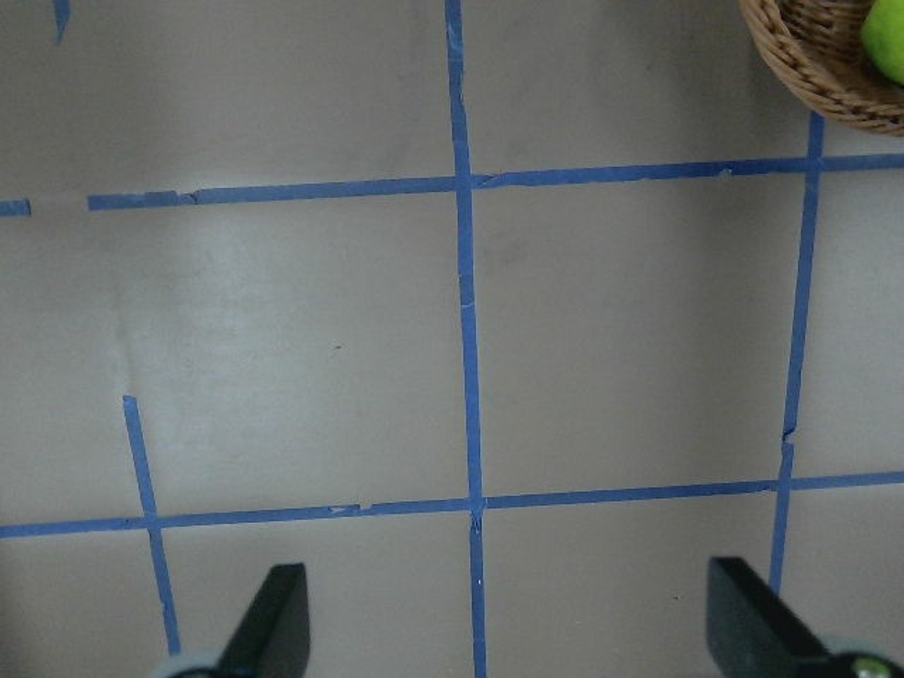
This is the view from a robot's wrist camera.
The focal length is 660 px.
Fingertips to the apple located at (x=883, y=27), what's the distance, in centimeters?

The distance from the fingertips to the apple located at (x=883, y=27) is 38.0cm.

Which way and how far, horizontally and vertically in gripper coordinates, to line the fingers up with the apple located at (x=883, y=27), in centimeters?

The sideways and vertical offset from the gripper's axis to the apple located at (x=883, y=27) is 22.5cm right and 20.7cm up.

